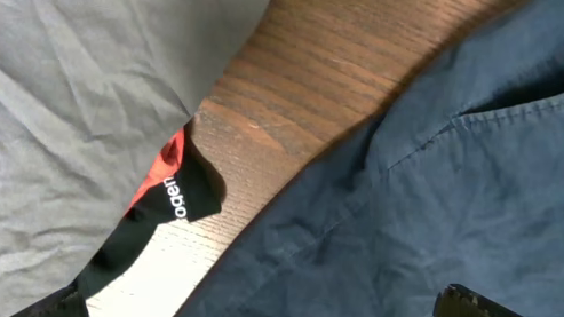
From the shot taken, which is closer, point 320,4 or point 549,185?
point 320,4

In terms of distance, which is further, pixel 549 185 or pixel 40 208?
pixel 549 185

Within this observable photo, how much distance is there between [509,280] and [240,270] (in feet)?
0.653

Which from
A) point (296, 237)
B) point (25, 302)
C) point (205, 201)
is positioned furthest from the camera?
point (296, 237)

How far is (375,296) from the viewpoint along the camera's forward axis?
0.872 ft

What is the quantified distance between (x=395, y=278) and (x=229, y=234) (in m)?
0.122

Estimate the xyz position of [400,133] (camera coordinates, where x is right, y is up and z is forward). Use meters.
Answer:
(0.079, 0.017, 0.254)

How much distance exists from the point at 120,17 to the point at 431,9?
7.77 inches

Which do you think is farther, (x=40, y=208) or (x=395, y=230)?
(x=395, y=230)

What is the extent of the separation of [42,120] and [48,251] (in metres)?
0.069

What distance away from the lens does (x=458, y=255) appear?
0.269 meters

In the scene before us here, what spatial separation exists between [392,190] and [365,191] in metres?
0.019

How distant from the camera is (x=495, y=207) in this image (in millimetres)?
267

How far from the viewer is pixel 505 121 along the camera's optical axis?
25.9 cm

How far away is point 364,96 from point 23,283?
0.229 m

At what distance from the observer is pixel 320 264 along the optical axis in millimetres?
259

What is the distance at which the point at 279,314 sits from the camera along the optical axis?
25.8 cm

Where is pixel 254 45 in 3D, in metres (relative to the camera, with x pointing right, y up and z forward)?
(-0.018, 0.073, 0.244)

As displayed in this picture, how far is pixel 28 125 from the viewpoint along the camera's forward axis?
19.0 centimetres

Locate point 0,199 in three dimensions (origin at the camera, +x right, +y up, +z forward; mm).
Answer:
(-149, -22, 187)

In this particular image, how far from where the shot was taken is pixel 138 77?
0.200m

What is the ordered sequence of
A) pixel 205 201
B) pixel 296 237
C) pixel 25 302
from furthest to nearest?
pixel 296 237 > pixel 205 201 > pixel 25 302

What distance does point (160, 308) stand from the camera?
0.251 metres
